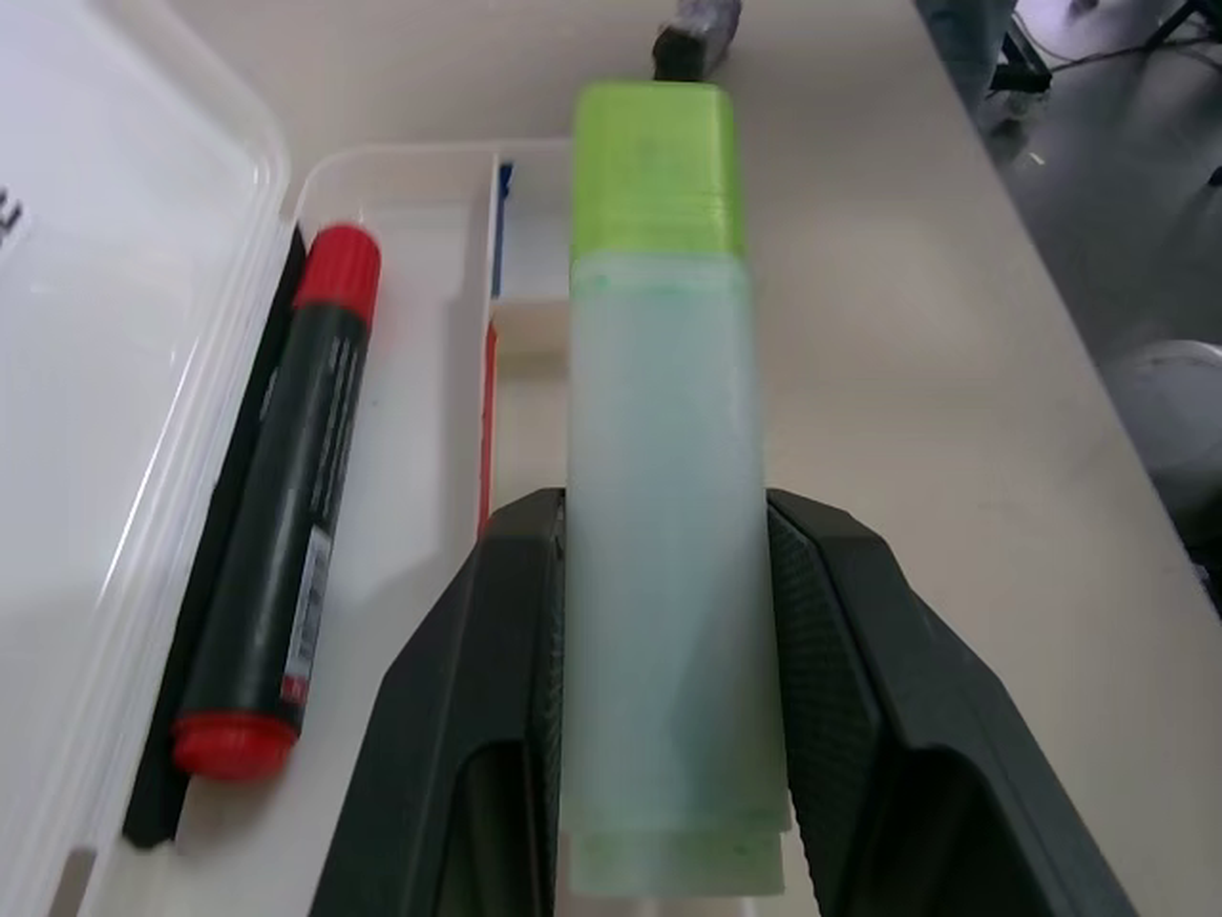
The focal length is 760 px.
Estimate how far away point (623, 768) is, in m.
0.078
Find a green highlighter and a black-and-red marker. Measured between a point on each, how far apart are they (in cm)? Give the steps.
Green highlighter: at (673, 791), depth ≈ 7.7 cm
Black-and-red marker: at (243, 705), depth ≈ 10.7 cm
Difference across the image ≈ 5.8 cm
Depth difference = 10.7 − 7.7 = 3.0 cm
Distance = √(difference across the image² + depth difference²) = √(5.8² + 3.0²) = 6.5 cm
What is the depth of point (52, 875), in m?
0.088
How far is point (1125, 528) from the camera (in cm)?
15.3
